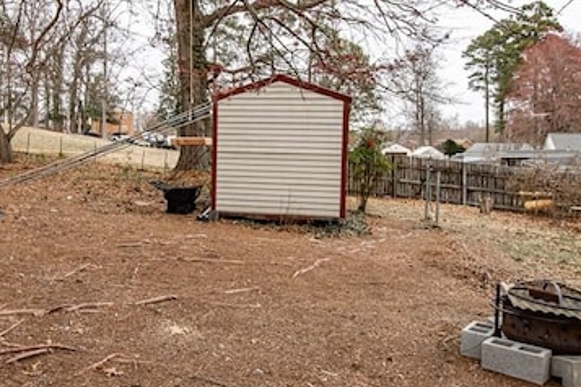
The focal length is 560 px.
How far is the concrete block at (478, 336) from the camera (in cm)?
364.6
